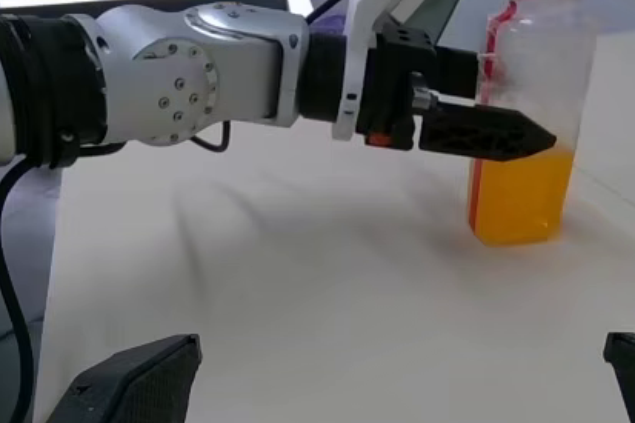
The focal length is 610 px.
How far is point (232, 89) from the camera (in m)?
0.322
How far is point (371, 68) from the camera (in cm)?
31.8
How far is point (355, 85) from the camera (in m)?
0.323
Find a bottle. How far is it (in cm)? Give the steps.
Location: (537, 62)
Endpoints: (478, 93), (581, 112)
Size in pixels = sqrt((581 - 478)**2 + (112 - 93)**2) = 105 px
Physical size ~ 5.8 cm
Distance from the camera = focal length * physical size / size in pixels = 610 * 5.8 / 105 = 33.7 cm
